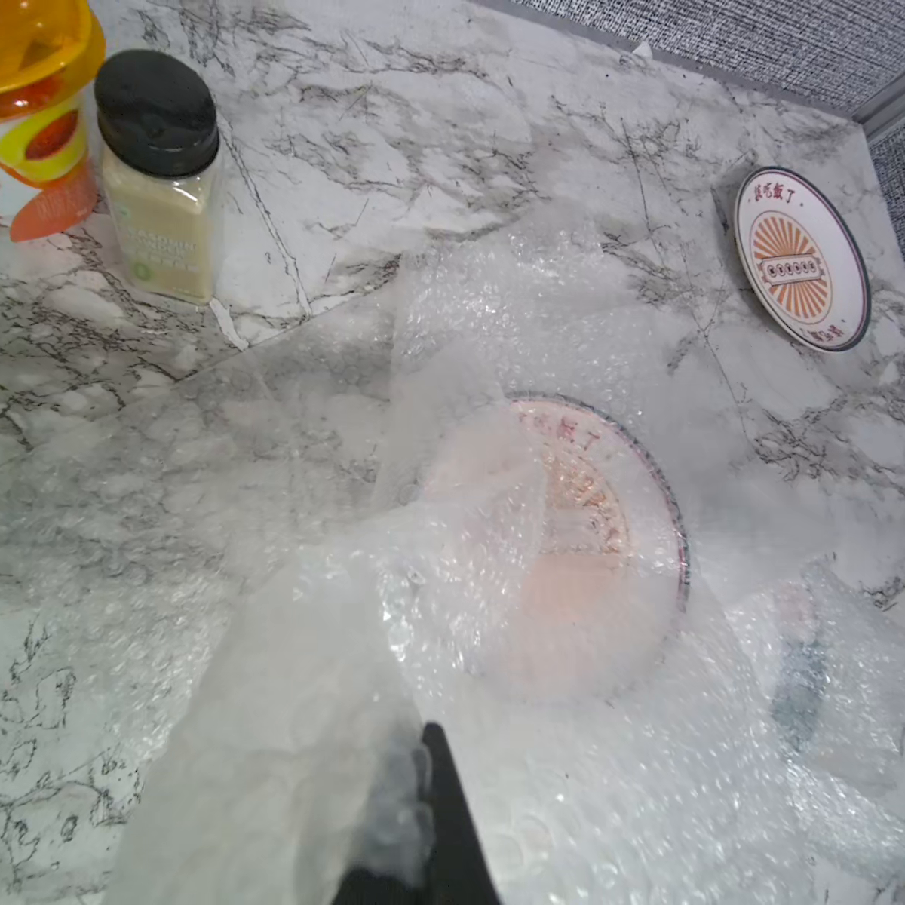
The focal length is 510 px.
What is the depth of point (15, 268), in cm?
25.4
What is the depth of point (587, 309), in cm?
38.3
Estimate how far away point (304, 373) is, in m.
0.296
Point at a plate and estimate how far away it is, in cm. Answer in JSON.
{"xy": [799, 253], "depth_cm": 49.0}
